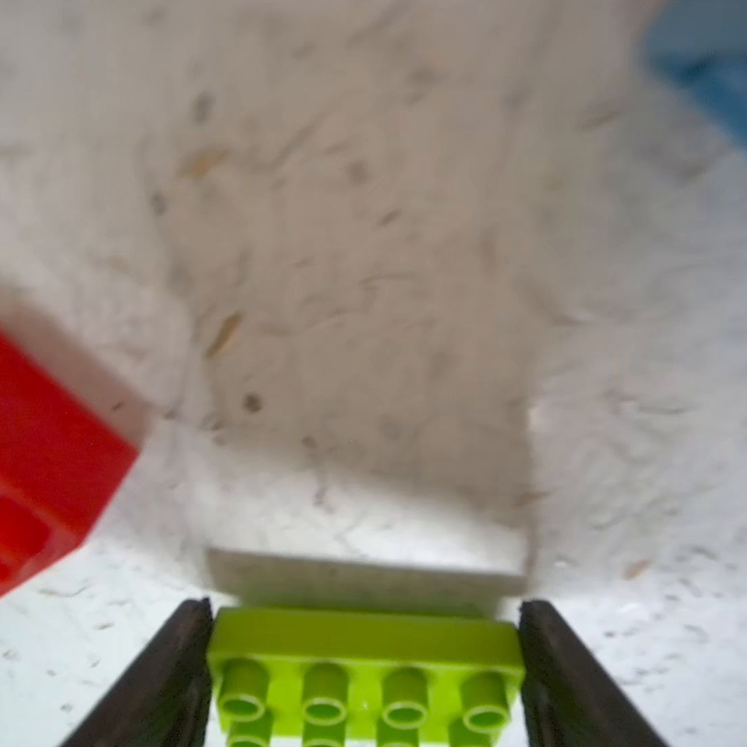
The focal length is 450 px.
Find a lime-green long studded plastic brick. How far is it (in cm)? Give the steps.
Location: (325, 678)
Endpoints: (214, 681), (516, 695)
Size in pixels = √((516 - 214)² + (695 - 681)²) = 302 px
Physical size ≈ 6.1 cm
Distance from the camera = focal length × physical size / size in pixels = 450 × 6.1 / 302 = 9.1 cm
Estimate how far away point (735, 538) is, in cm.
9.0
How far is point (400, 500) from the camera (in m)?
0.087
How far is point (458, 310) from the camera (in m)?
0.068
